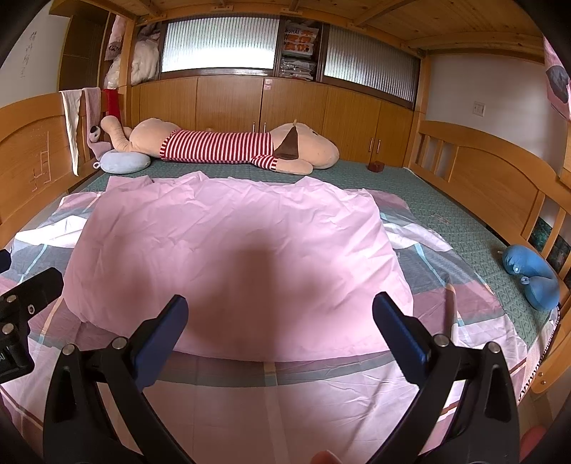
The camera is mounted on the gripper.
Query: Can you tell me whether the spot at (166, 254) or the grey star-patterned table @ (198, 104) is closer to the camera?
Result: not found
Query: Locate the green mat with one point.
Result: (446, 203)
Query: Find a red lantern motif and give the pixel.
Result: not visible
Query: Give the depth of the spot at (389, 236) relative to the camera.
Result: 0.542m
